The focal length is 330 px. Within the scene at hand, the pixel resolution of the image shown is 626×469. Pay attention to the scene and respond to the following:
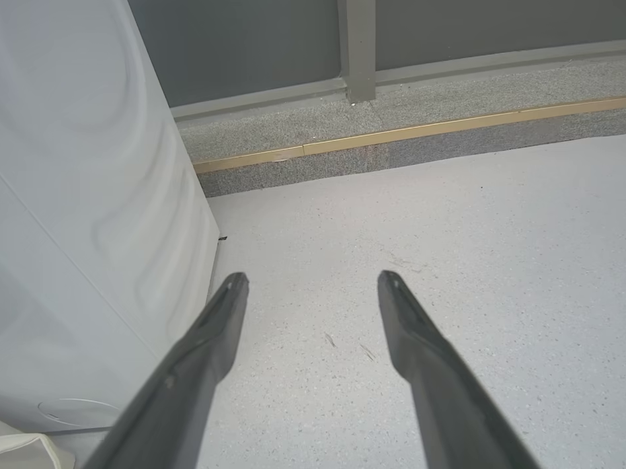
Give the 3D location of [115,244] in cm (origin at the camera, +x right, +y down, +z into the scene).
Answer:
(-24.1, 1.2, 39.0)

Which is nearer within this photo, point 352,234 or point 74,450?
point 74,450

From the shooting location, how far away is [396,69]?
105.3 centimetres

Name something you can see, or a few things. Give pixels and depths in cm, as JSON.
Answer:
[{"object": "plain grey wall", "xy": [235, 43], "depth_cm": 94.0}, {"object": "stone step", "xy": [288, 123], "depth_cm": 97.3}, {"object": "brass strip", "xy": [453, 128], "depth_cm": 89.7}]

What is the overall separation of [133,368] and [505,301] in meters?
0.598

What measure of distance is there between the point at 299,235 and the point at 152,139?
15.21 inches

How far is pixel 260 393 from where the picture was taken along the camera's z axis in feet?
1.686

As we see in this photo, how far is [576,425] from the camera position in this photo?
0.421 metres

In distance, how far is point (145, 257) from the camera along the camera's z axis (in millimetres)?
453

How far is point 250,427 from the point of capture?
0.476 m

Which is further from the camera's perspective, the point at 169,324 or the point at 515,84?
the point at 515,84

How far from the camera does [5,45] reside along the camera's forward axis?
0.866 feet

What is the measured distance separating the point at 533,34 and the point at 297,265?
108.2 cm

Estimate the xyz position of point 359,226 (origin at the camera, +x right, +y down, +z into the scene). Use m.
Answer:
(0.110, -0.019, 0.783)

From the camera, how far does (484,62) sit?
1.051m

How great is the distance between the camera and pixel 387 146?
0.917 meters

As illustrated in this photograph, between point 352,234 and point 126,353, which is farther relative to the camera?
point 352,234
